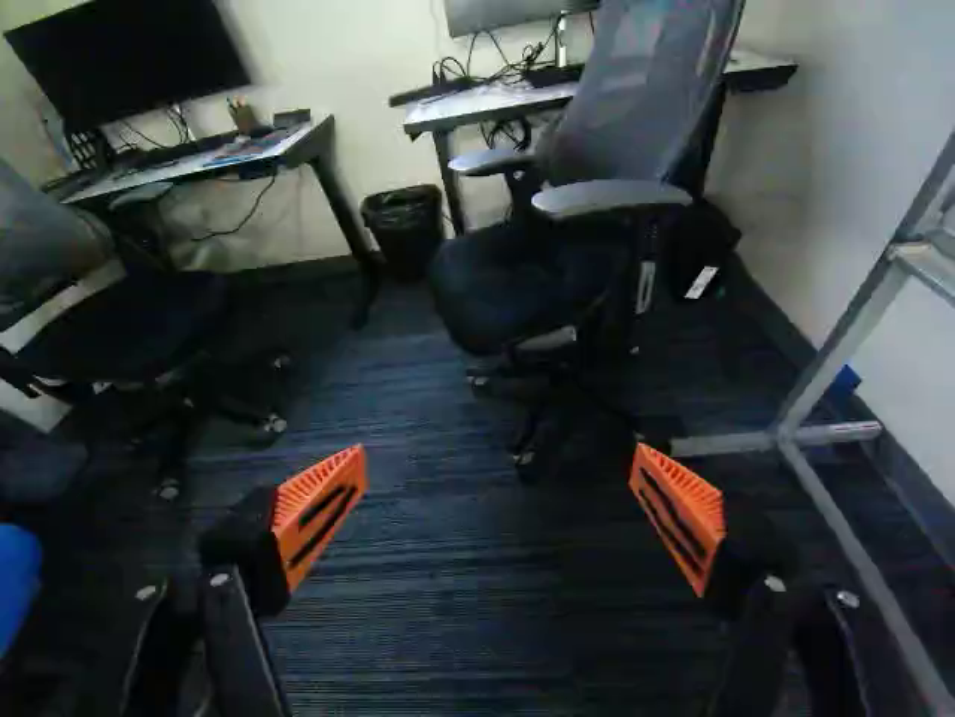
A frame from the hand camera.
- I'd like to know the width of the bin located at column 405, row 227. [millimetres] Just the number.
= 330
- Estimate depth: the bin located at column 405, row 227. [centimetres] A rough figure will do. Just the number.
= 169
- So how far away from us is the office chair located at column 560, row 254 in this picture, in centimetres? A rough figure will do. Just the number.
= 86
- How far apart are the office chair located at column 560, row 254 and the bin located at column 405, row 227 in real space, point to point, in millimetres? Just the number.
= 1093
